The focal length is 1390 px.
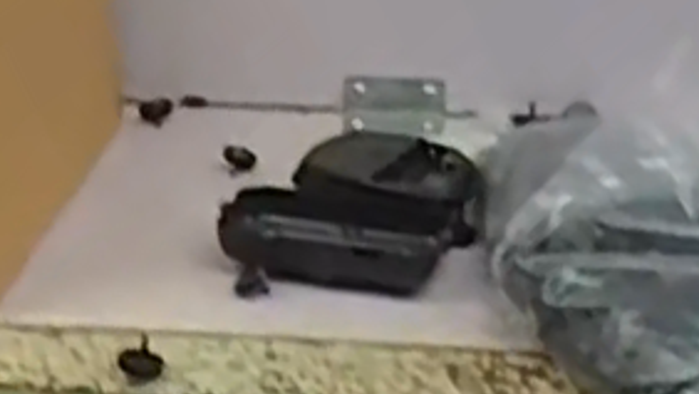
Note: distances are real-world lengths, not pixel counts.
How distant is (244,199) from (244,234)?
0.094 ft

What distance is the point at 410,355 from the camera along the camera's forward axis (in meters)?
0.604

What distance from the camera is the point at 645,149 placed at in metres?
0.627

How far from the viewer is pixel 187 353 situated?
60.8 cm

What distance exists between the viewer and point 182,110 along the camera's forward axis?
2.753 feet

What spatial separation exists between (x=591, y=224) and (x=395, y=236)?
0.340 ft

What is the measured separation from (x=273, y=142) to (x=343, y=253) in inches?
6.45

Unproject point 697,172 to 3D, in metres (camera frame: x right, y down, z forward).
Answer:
(0.158, -0.011, 0.631)

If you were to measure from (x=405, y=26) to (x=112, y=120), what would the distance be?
1.037ft

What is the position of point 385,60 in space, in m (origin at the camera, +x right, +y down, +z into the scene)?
(0.028, -0.107, 1.095)

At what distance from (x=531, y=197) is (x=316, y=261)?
0.109 meters

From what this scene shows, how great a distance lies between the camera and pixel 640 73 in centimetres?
89.6

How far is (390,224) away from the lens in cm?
69.0

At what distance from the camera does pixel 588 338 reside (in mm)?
569

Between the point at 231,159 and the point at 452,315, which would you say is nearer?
the point at 452,315

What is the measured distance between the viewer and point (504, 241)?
0.607m

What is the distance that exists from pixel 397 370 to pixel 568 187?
0.361 feet

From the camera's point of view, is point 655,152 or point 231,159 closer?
point 655,152

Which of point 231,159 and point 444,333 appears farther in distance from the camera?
point 231,159

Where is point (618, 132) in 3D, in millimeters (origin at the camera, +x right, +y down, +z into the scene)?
(122, -29, 632)

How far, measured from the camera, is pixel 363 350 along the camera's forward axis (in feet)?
2.002
